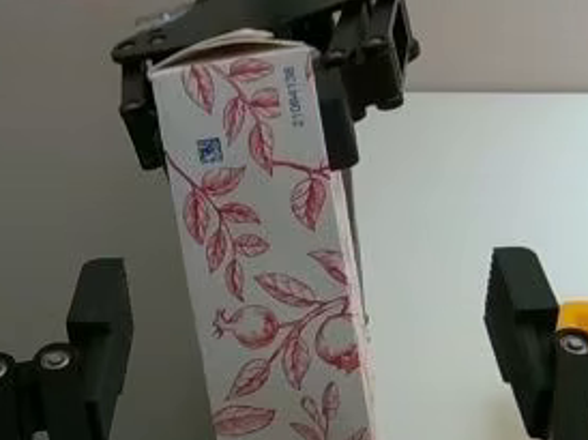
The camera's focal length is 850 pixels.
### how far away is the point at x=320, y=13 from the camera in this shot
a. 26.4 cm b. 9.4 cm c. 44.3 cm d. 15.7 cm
a. 26.4 cm

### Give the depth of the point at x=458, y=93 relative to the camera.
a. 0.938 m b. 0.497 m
a. 0.938 m

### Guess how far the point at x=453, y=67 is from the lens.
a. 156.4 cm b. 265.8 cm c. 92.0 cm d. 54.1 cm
c. 92.0 cm

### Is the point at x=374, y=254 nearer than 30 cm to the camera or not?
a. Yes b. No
b. No

